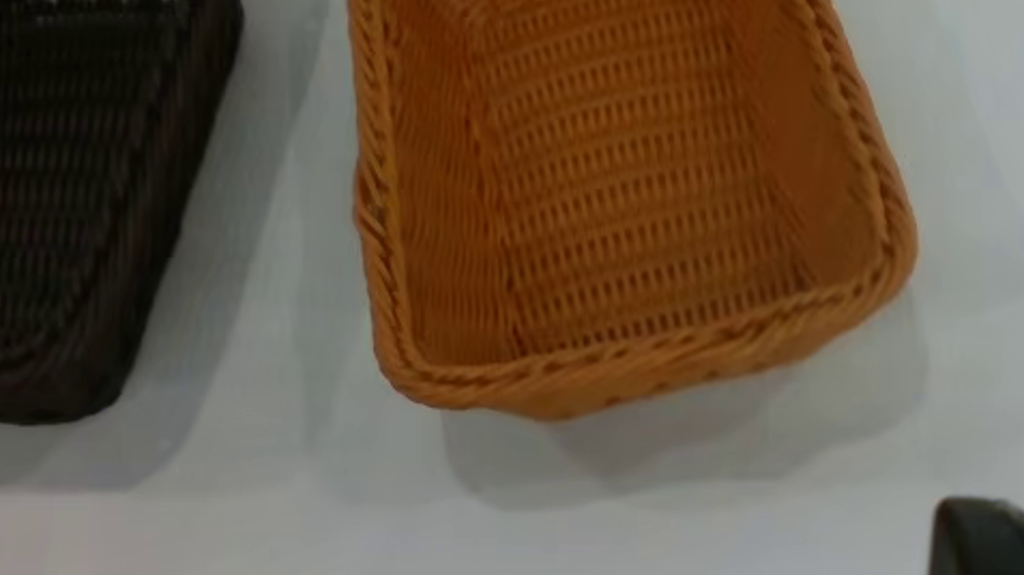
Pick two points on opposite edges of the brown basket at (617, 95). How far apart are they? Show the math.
Physical size ≈ 18.8 cm
Edges: (359, 125), (852, 54)
Size in the image = √((852 - 359)² + (125 - 54)²) = 498 px
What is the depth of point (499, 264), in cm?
55.2
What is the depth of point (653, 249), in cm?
54.8
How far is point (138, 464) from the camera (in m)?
0.539
